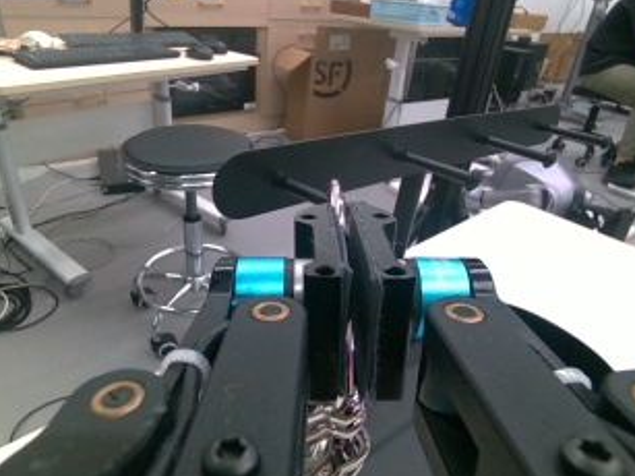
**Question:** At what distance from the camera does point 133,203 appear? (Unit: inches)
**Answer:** 72.6 inches

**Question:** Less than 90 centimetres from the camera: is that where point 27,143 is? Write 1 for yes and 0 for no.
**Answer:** 0

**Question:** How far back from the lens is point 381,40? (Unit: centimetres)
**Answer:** 243.9 centimetres

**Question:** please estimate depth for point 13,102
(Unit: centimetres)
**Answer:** 135.4 centimetres

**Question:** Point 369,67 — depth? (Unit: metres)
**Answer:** 2.492 metres

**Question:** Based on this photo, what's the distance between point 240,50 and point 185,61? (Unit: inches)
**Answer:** 49.2 inches

